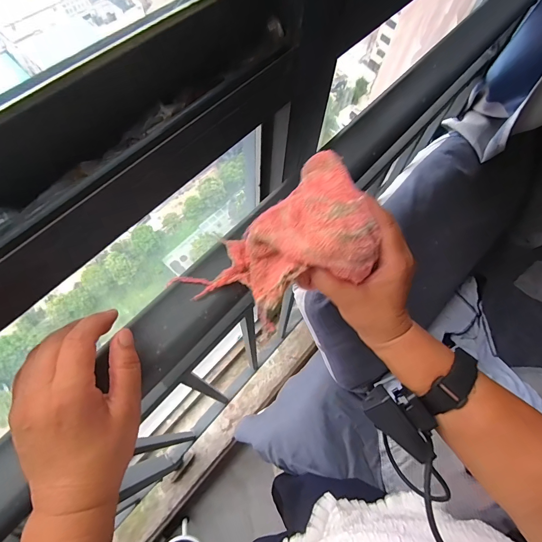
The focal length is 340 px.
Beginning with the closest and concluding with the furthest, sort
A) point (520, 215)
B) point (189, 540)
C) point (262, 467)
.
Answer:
point (189, 540), point (520, 215), point (262, 467)

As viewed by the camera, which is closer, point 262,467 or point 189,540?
point 189,540

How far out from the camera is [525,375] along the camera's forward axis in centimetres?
82.3

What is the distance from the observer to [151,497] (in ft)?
3.256

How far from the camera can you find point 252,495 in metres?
1.107

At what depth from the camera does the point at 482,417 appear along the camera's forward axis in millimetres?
284

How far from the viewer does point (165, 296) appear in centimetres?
31.1

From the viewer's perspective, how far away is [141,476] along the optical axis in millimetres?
847

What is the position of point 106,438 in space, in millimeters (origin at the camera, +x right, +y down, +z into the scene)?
(-112, 113, 228)

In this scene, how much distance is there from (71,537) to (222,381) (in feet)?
3.138

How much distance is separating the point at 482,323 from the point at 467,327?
69 mm

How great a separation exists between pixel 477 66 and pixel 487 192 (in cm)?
35.6

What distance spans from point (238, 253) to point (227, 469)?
108.3cm

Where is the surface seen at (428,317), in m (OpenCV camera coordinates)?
(0.412, 0.122, 0.880)

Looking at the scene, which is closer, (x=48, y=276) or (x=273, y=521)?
(x=48, y=276)

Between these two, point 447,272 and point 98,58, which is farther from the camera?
point 447,272

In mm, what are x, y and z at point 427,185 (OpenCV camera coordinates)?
(335, -184, 721)

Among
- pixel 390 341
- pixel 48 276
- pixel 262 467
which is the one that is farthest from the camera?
pixel 262 467

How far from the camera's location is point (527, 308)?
1.002 m

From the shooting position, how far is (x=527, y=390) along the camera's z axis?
2.536 feet

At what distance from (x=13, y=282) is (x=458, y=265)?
988 millimetres

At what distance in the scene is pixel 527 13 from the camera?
616 millimetres

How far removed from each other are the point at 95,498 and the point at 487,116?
0.974 meters
